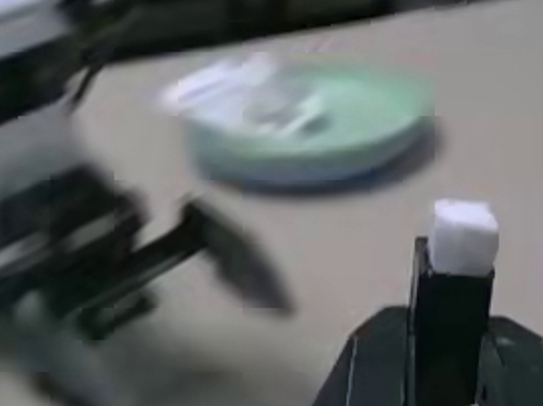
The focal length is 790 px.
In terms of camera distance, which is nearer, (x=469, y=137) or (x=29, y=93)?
(x=29, y=93)

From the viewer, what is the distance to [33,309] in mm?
309

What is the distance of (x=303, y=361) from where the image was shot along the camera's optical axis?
0.39 metres

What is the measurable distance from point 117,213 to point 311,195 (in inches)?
9.21

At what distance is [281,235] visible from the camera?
1.637 feet

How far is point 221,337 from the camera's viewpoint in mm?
415

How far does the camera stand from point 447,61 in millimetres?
754

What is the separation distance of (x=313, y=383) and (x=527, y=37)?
0.56 m

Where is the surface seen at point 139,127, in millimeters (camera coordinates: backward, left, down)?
(-649, 102, -60)

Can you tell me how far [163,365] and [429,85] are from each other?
403 millimetres

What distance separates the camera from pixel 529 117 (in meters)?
0.63

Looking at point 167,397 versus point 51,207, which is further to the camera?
point 167,397

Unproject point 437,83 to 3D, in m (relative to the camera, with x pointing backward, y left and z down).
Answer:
(-0.704, -0.149, -0.107)

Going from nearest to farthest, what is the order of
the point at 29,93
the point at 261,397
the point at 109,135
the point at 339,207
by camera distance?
1. the point at 29,93
2. the point at 261,397
3. the point at 339,207
4. the point at 109,135

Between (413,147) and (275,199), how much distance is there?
0.13 meters

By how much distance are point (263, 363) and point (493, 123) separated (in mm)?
328

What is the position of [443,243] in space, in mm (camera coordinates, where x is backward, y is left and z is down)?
(-113, -25, 6)

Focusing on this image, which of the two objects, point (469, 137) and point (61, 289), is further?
point (469, 137)

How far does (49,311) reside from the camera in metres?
0.31

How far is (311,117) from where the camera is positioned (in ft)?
1.97

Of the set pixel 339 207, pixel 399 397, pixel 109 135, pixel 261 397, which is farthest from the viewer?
pixel 109 135

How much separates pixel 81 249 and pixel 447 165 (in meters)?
0.33

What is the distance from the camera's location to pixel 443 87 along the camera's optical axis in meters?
0.70
